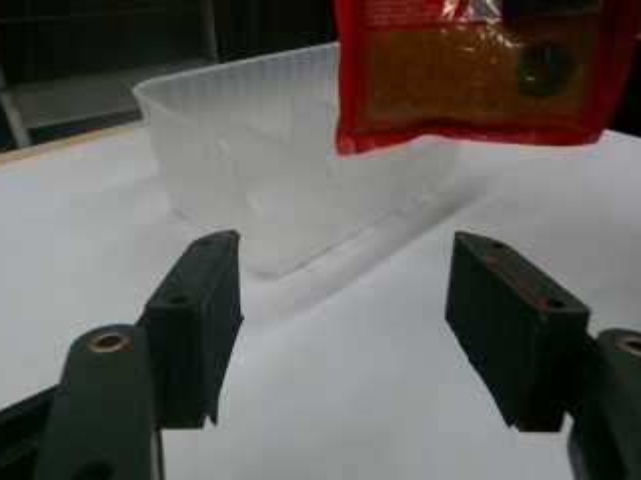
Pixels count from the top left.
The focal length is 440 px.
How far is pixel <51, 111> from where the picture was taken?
Looks like 1.532 meters.
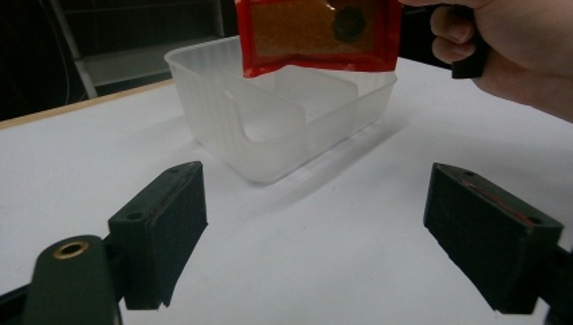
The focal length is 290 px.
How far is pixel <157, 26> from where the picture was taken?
Looks like 1.618 meters.
